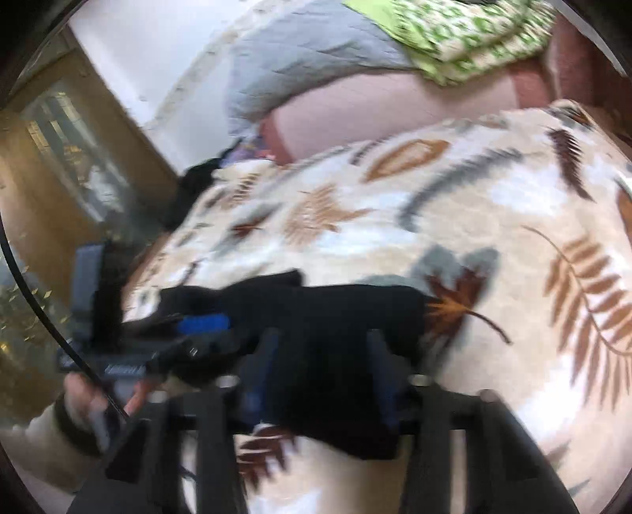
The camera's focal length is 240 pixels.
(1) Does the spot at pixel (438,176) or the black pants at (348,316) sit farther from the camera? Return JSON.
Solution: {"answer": "spot at pixel (438,176)"}
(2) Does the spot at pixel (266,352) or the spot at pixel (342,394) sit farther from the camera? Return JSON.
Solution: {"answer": "spot at pixel (342,394)"}
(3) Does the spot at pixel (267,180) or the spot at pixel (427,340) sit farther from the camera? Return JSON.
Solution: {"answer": "spot at pixel (267,180)"}
